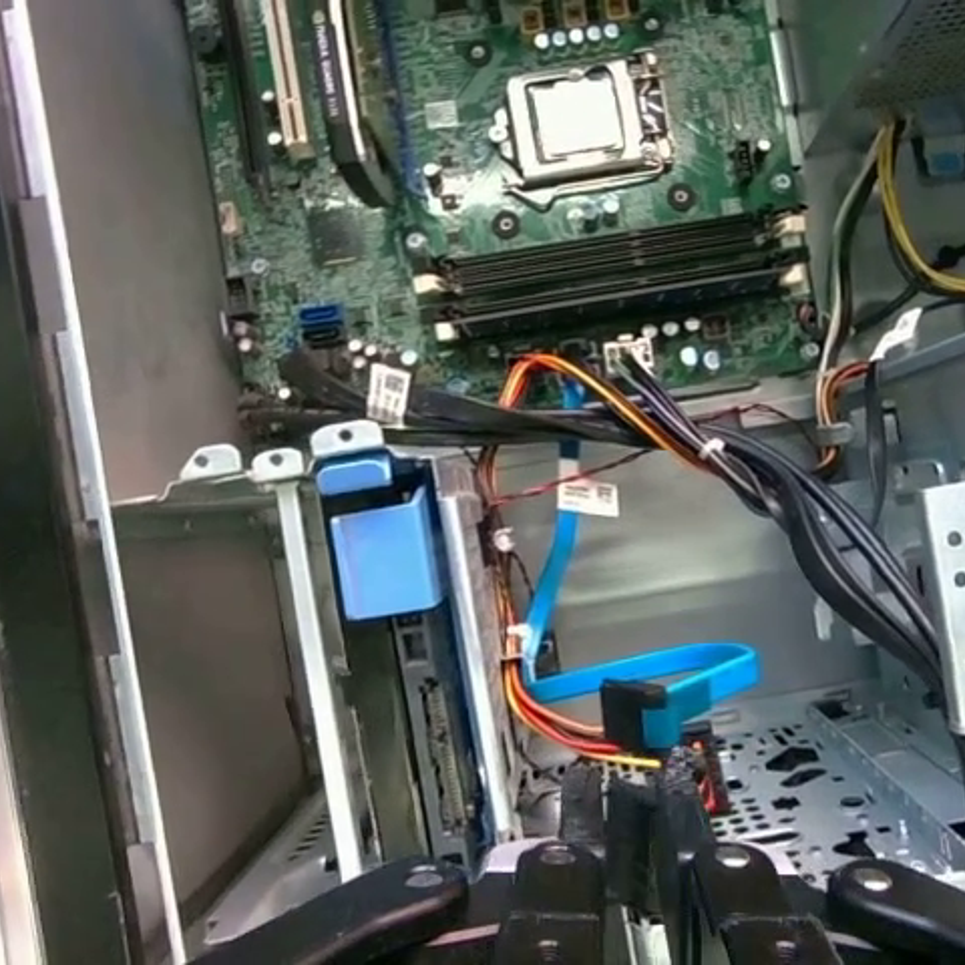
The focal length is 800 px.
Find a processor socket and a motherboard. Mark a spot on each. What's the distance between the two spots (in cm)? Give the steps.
Processor socket: at (571, 121), depth ≈ 33.1 cm
Motherboard: at (465, 185), depth ≈ 33.5 cm
Gap across the image ≈ 5.2 cm
Depth gap = 33.5 - 33.1 = 0.4 cm
Distance = √(gap across the image² + depth gap²) = √(5.2² + 0.4²) = 5.2 cm
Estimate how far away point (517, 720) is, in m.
0.265
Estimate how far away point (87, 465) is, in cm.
18.3
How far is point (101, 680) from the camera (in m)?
0.182
